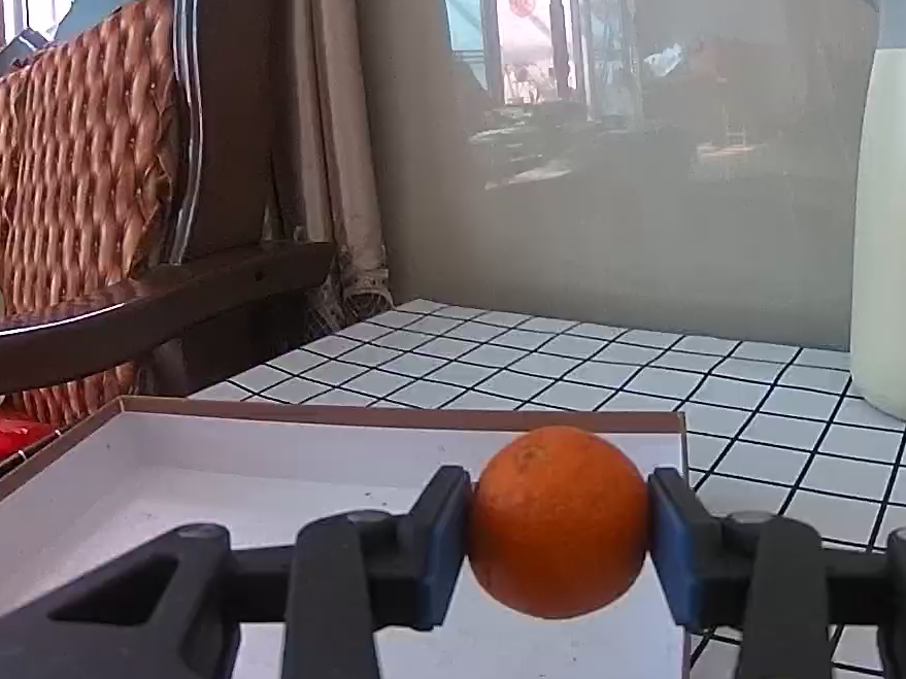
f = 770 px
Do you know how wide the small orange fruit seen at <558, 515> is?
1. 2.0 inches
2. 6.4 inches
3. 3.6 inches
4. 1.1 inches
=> 4. 1.1 inches
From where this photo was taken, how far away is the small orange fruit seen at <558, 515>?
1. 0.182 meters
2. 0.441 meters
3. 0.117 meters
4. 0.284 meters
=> 3. 0.117 meters
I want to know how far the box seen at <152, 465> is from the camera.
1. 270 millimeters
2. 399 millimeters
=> 2. 399 millimeters
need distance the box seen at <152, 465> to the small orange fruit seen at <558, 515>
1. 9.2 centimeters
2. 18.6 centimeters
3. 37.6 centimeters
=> 3. 37.6 centimeters
